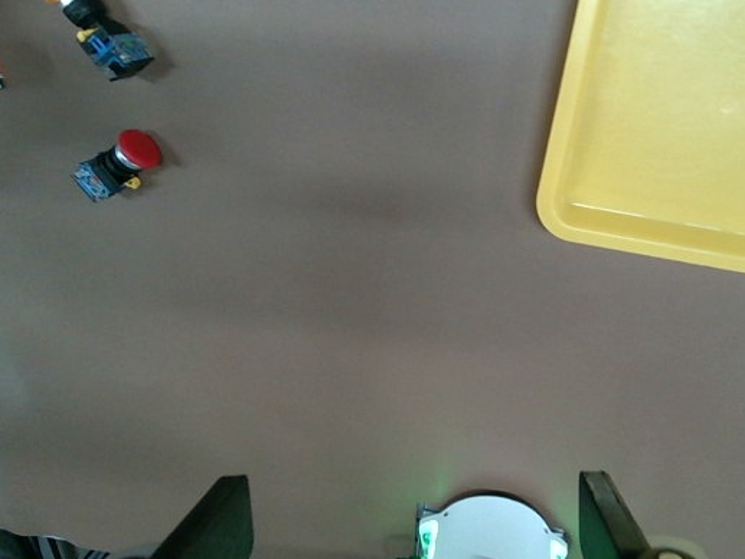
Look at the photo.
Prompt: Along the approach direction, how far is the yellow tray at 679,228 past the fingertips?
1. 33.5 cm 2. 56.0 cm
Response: 1

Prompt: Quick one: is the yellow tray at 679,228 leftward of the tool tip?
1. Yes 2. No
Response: 2

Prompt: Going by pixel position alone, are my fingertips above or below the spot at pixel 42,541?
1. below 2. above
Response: 2

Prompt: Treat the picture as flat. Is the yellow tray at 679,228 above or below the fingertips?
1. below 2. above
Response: 2

